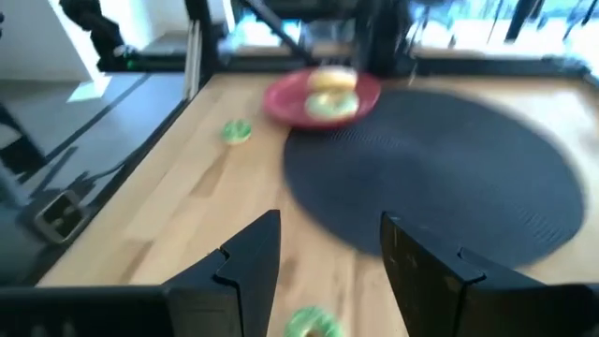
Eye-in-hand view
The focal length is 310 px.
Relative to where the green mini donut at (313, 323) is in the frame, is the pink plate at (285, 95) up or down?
Up
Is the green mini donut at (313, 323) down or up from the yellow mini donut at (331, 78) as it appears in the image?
Down
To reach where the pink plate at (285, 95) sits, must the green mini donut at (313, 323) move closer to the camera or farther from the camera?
Farther
